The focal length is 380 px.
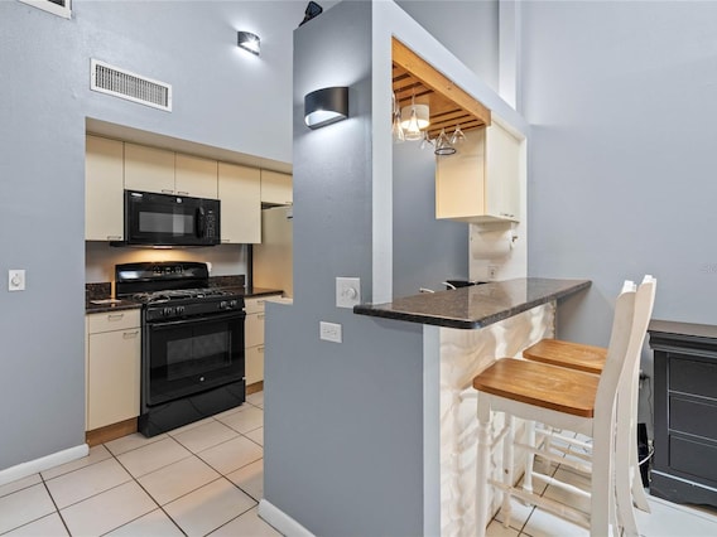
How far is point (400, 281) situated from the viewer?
4.18 meters

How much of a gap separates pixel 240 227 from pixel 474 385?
275 cm

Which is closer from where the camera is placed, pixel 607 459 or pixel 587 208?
pixel 607 459

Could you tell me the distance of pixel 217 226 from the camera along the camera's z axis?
3.39 meters

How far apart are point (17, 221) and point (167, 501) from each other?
178 cm

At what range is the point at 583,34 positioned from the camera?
9.30 ft

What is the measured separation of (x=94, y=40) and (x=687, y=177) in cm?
386

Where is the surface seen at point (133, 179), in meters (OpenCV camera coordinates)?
(-1.74, -0.69, 2.88)

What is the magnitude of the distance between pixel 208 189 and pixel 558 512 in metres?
3.26

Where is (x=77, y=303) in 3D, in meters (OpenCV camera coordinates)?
(-1.80, 0.22, 2.37)

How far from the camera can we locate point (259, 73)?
3379 mm

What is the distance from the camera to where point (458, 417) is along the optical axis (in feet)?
5.27

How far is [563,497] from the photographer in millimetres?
2050

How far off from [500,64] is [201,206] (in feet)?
9.07

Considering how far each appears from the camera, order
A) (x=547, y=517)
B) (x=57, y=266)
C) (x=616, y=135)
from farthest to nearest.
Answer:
(x=616, y=135) > (x=57, y=266) > (x=547, y=517)

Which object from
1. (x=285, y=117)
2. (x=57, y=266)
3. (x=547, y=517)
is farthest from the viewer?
(x=285, y=117)

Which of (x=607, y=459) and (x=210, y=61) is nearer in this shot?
(x=607, y=459)

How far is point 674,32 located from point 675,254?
1.40 m

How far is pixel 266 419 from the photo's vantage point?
1856 mm

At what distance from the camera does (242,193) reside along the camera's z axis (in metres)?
3.64

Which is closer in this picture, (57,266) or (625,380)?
(625,380)

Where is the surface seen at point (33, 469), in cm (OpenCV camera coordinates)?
(-191, 118, 216)

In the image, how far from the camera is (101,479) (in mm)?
2143
